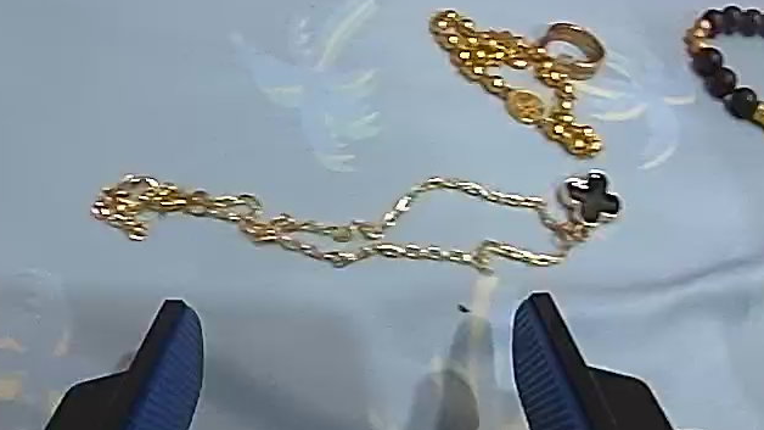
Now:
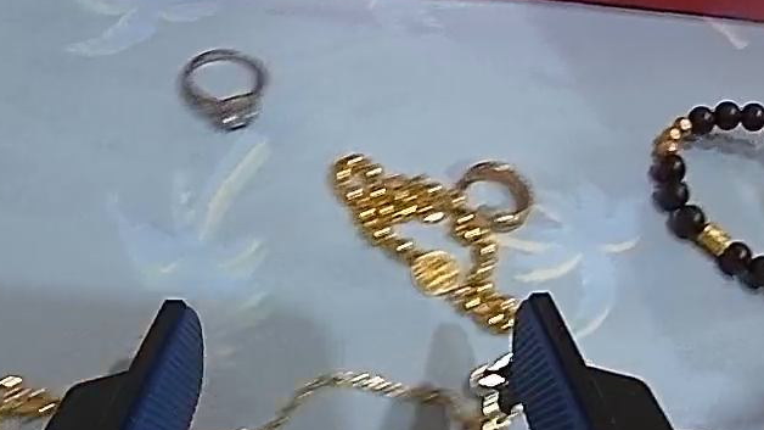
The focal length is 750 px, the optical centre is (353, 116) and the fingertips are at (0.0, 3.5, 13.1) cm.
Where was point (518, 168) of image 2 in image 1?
[590, 31]
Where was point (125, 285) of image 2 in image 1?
[252, 102]
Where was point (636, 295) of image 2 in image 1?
[696, 140]
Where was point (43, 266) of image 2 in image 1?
[176, 87]
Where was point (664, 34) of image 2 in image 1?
out of view
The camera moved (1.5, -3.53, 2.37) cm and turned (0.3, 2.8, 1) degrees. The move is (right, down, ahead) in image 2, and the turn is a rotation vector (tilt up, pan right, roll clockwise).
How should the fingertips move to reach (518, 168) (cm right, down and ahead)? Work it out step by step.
In image 1: (590, 31)
Lens distortion: small
Corrected for the turn = (590, 31) rotated by (-0.3, -2.8, -1) degrees = (549, 32)
Disparity in y = 32 - 168 = -136 px
Pixels from centre = 32 - 116 = -84 px
Depth = (focal length * move down - pixels from centre * move ahead) / disparity = (750 * (-3.53) - (-84) * 2.37) / (-136) = (-2647.5 - (-199.08)) / (-136) = -2448.42 / (-136) = 18.0 cm
Right of the camera = (x - centre x) * depth / focal length = (518 - 353) * 18.0 / 750 = 4.0 cm
Down from the camera = (y - centre y) * depth / focal length = (168 - 116) * 18.0 / 750 = 1.2 cm
From the fingertips = (right, down, depth) - fingertips = (4.0, 1.2, 18.0) - (0.0, 3.5, 13.1) = (4.0, -2.3, 4.9) cm
Between the fingers? no
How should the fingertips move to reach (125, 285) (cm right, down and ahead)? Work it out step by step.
In image 1: (252, 102)
Lens distortion: small
Corrected for the turn = (252, 102) rotated by (-0.3, -2.8, -1) degrees = (214, 108)
Disparity in y = 108 - 285 = -177 px
Pixels from centre = 108 - 116 = -8 px
Depth = (focal length * move down - pixels from centre * move ahead) / disparity = (750 * (-3.53) - (-8) * 2.37) / (-177) = (-2647.5 - (-18.96)) / (-177) = -2628.54 / (-177) = 14.9 cm
Right of the camera: about -4.8 cm
Down from the camera: about 3.5 cm
From the fingertips = (right, down, depth) - fingertips = (-4.8, 3.5, 14.9) - (0.0, 3.5, 13.1) = (-4.8, 0.0, 1.8) cm
Between the fingers? no
